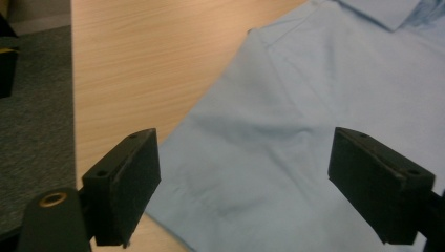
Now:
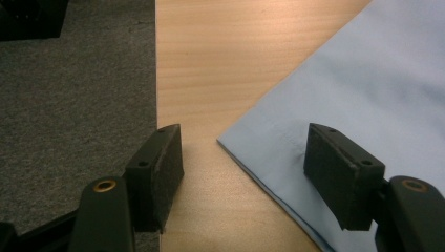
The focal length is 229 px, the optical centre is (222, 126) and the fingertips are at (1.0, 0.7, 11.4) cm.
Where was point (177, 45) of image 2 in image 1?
[91, 123]
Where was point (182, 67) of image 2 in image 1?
[94, 140]
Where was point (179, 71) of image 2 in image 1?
[93, 143]
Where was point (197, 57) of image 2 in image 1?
[106, 129]
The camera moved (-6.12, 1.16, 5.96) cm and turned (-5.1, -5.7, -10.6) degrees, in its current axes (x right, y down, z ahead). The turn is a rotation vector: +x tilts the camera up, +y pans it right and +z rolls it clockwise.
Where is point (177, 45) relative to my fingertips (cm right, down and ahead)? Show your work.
Same point in image 1: (91, 123)
Lens distortion: small
Without the rotation = (91, 123) rotated by (5.1, 5.7, 10.6) degrees = (123, 82)
Shift in x = 123 − 177 = -54 px
Pixels from centre = 123 − 222 = -99 px
Depth = (focal length × move right − pixels from centre × move ahead) / shift = (229 × (-6.12) − (-99) × 5.96) / (-54) = (-1401.48 − (-590.04)) / (-54) = -811.44 / (-54) = 15.0 cm
Right of the camera = (x − centre x) × depth / focal length = (177 − 222) × 15.0 / 229 = -2.9 cm
Down from the camera = (y − centre y) × depth / focal length = (45 − 126) × 15.0 / 229 = -5.3 cm
Offset = (right, down, depth) − fingertips = (-2.9, -5.3, 15.0) − (1.0, 0.7, 11.4) = (-3.9, -6.0, 3.6) cm
Is that point where the fingertips would close? no
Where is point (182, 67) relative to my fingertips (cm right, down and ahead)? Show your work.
Same point in image 1: (94, 140)
Lens distortion: small
Without the rotation = (94, 140) rotated by (5.1, 5.7, 10.6) degrees = (123, 99)
Shift in x = 123 − 182 = -59 px
Pixels from centre = 123 − 222 = -99 px
Depth = (focal length × move right − pixels from centre × move ahead) / shift = (229 × (-6.12) − (-99) × 5.96) / (-59) = (-1401.48 − (-590.04)) / (-59) = -811.44 / (-59) = 13.8 cm
Right of the camera = (x − centre x) × depth / focal length = (182 − 222) × 13.8 / 229 = -2.4 cm
Down from the camera = (y − centre y) × depth / focal length = (67 − 126) × 13.8 / 229 = -3.6 cm
Offset = (right, down, depth) − fingertips = (-2.4, -3.6, 13.8) − (1.0, 0.7, 11.4) = (-3.4, -4.3, 2.4) cm
Is that point where the fingertips would close? no
